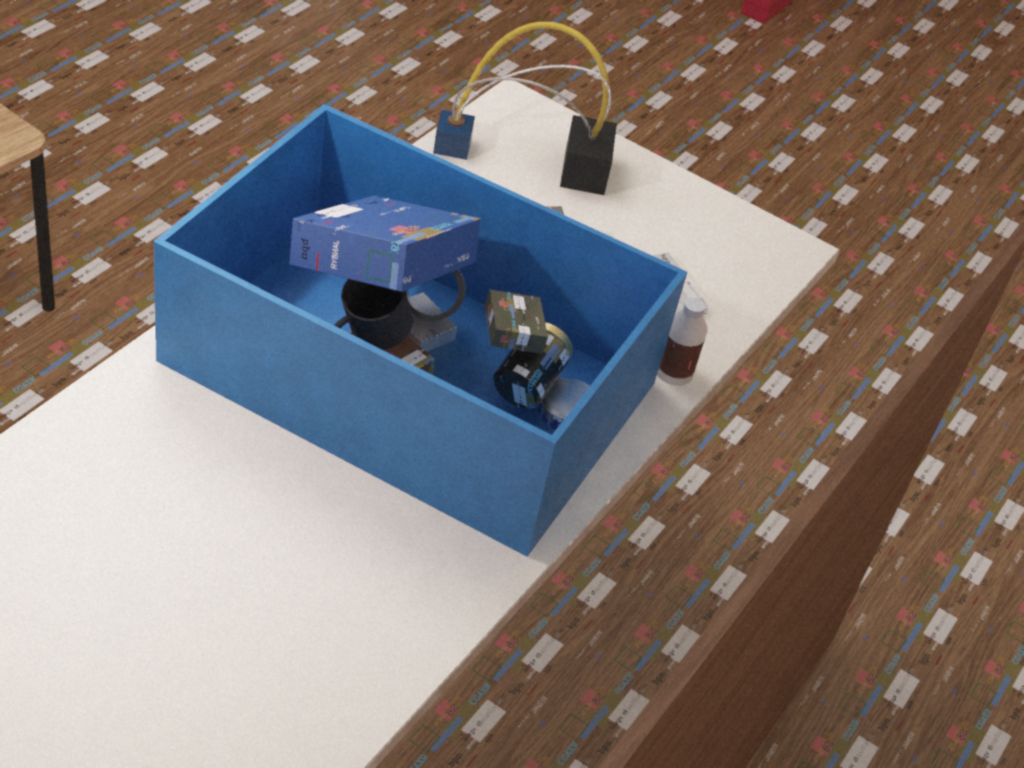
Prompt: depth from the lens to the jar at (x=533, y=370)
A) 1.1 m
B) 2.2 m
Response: B)

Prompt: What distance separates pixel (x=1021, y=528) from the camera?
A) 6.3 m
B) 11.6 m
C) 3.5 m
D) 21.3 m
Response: C)

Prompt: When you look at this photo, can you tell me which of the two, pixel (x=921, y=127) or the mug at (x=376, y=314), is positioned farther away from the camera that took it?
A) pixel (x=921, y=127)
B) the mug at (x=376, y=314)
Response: A)

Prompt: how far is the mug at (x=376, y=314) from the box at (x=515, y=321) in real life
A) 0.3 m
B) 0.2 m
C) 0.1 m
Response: B)

